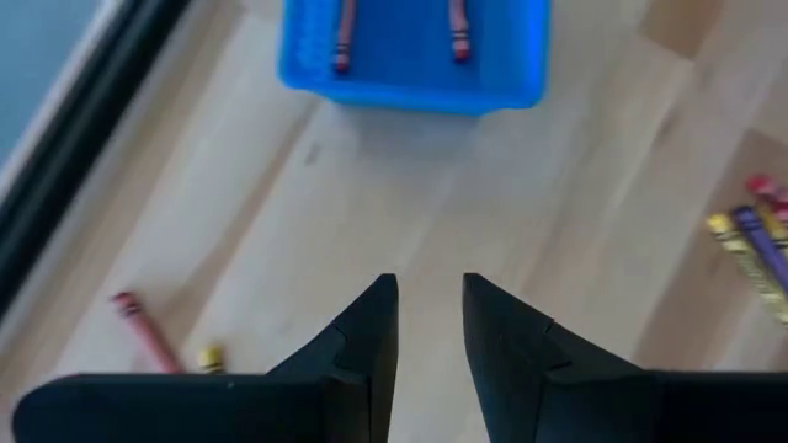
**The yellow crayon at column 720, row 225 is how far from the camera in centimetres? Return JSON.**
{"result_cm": 22.4}

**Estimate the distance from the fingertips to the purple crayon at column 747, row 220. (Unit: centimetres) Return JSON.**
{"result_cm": 22.1}

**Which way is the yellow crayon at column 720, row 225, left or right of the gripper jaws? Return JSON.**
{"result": "right"}

